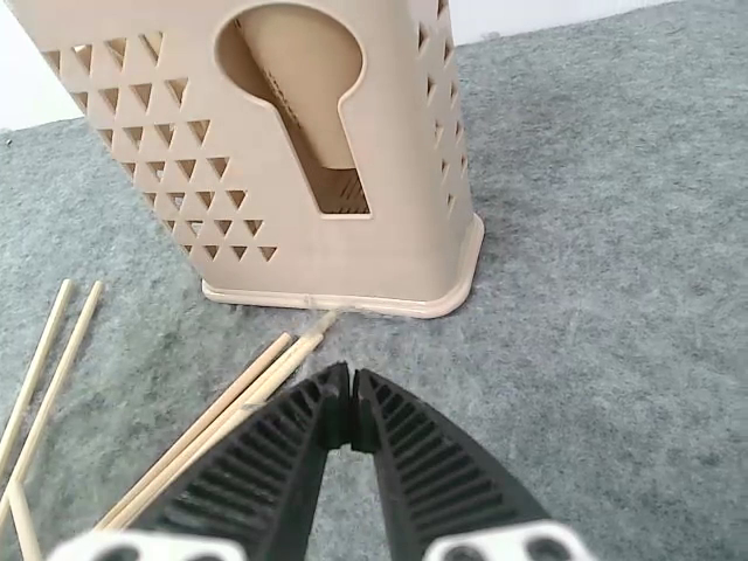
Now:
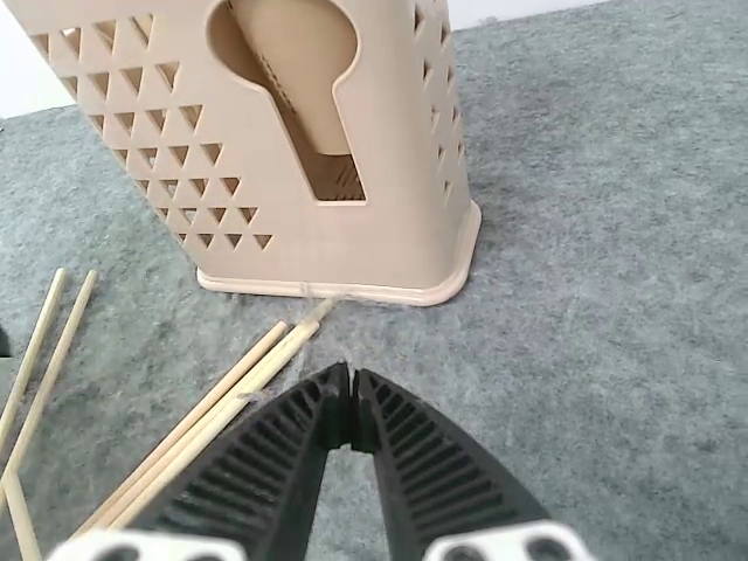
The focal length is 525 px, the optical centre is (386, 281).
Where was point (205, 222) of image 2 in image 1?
[210, 234]
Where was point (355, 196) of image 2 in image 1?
[360, 210]
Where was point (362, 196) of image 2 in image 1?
[367, 210]
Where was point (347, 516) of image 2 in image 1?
[351, 528]
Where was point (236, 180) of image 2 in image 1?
[242, 193]
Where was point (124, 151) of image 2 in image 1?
[132, 164]
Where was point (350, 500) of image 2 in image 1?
[353, 513]
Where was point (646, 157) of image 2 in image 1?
[648, 170]
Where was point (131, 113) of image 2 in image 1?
[140, 128]
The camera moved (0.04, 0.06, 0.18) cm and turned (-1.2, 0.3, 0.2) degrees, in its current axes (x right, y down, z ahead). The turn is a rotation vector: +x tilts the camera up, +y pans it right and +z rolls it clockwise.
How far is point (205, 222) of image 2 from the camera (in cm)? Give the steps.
Same point in image 1: (210, 234)
Lens distortion: small
Without the rotation = (210, 234) rotated by (1.2, -0.3, -0.2) degrees = (206, 223)
Disparity in x = 206 - 205 = 1 px, too small to triangulate
Depth by eye ≈ 24.0 cm
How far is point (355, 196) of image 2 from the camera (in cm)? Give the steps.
Same point in image 1: (360, 210)
Lens distortion: small
Without the rotation = (360, 210) rotated by (1.2, -0.3, -0.2) degrees = (357, 199)
Disparity in y = 199 - 196 = 3 px, too small to triangulate
Depth by eye ≈ 20.6 cm
